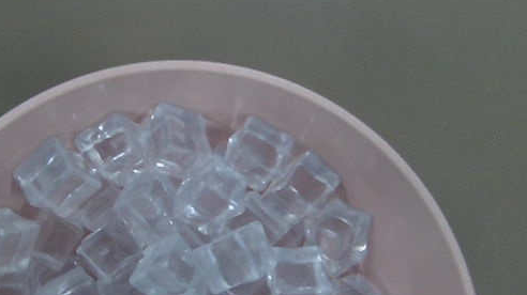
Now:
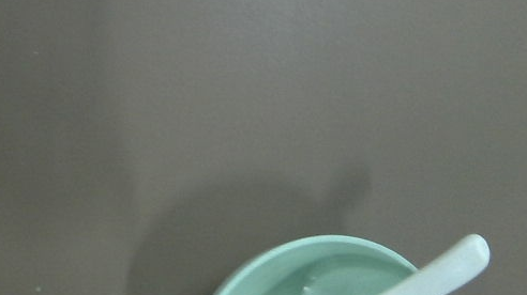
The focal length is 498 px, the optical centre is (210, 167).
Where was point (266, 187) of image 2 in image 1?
out of view
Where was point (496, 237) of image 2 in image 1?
out of view
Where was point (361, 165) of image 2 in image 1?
out of view
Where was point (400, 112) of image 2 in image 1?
out of view
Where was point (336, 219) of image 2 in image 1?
out of view
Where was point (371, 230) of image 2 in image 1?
out of view
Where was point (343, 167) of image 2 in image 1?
out of view
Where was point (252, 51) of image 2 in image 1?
out of view
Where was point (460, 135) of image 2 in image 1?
out of view
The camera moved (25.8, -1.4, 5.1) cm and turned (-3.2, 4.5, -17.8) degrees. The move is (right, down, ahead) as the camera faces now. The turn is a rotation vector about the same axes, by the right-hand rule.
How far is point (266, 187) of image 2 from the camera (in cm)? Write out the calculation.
Match in image 1: out of view, so can't triangulate
Depth by eye: about 28.5 cm
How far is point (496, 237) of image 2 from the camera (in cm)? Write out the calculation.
Match in image 1: out of view, so can't triangulate
Depth by eye: about 31.6 cm
